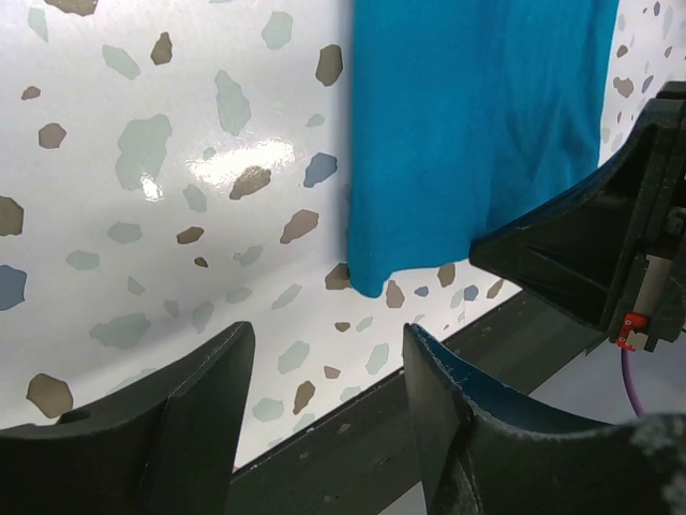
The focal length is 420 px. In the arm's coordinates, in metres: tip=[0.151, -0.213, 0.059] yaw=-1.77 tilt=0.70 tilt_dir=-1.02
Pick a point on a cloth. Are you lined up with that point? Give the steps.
Cloth: pixel (477, 93)
Spot straight below the gripper: (270, 278)
Gap right in the picture ≈ 0.118 m
Gap up in the picture ≈ 0.078 m
Picture right, in the arm's axes = (cos(yaw), sin(yaw)) = (cos(-1.77), sin(-1.77)) = (-0.198, -0.980)
Picture up, in the arm's axes = (-sin(yaw), cos(yaw)) = (0.980, -0.198)
Move = gap right × picture right + gap up × picture up = 0.118 × (-0.198, -0.980) + 0.078 × (0.980, -0.198) = (0.053, -0.131) m
Goal = tip + move = (0.151, -0.213) + (0.053, -0.131) = (0.204, -0.344) m
Distance to move = √(0.053² + (-0.131)²) = 0.141 m
Lined up (within 0.02 m)? 0.141 ≥ 0.02, so no
